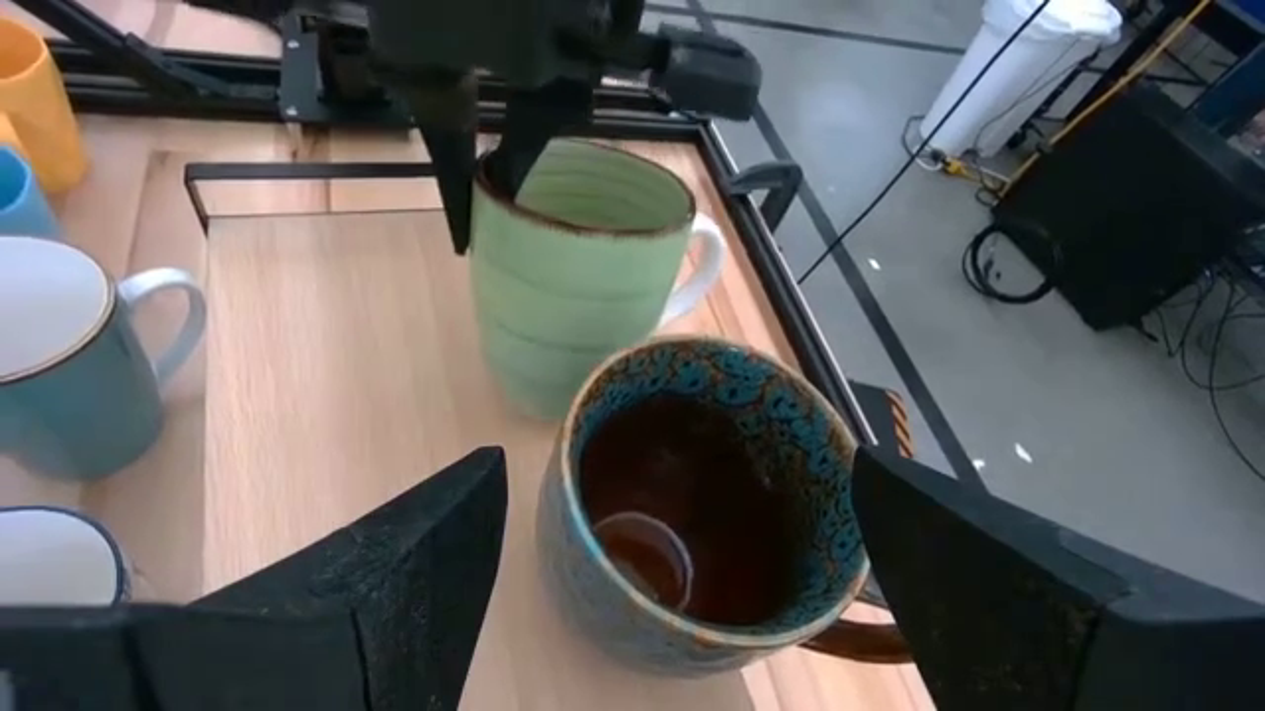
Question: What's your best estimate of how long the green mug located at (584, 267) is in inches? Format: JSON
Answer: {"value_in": 4.9}

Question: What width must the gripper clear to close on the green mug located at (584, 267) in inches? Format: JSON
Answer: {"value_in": 3.2}

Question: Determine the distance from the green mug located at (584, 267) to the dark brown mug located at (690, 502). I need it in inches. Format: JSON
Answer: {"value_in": 4.2}

